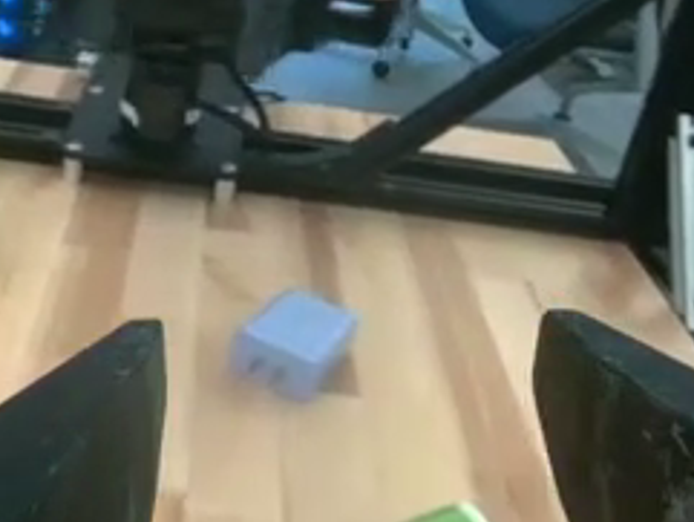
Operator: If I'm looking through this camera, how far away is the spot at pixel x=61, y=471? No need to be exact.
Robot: 7 cm
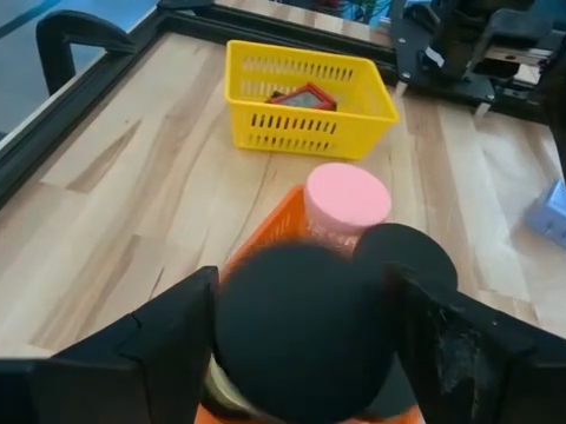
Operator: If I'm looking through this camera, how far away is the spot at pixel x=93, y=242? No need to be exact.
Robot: 26 cm
